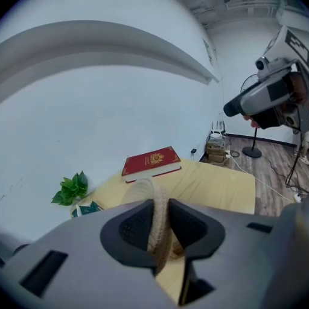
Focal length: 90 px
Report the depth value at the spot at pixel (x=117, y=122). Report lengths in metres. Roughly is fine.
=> About 0.48 metres from the camera.
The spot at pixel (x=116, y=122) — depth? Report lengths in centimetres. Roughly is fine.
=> 47 centimetres.
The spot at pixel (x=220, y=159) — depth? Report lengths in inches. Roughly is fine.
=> Approximately 52 inches.
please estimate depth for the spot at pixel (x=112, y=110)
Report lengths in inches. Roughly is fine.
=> The depth is 17 inches.
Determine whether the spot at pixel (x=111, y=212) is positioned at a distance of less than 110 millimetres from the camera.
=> yes
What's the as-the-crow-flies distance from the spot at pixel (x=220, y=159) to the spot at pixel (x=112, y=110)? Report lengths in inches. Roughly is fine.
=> I'd say 65 inches.
